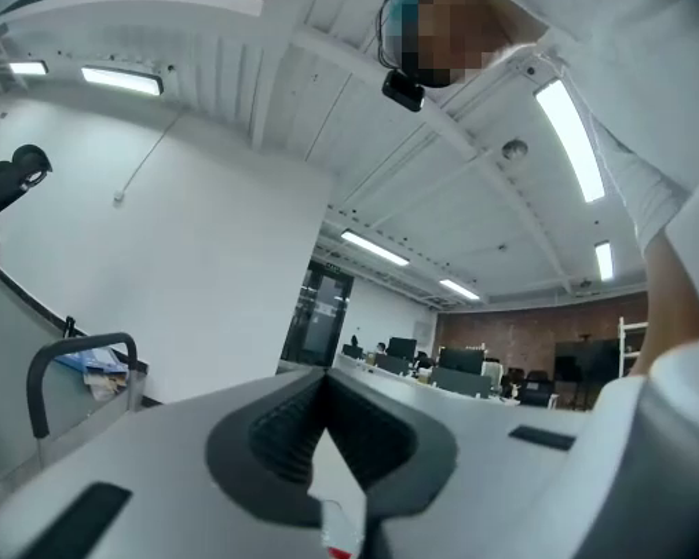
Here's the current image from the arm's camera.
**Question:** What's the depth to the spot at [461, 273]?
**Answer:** around 3.98 m

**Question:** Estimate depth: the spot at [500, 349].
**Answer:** around 4.21 m

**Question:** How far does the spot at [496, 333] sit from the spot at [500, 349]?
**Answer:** around 0.37 m

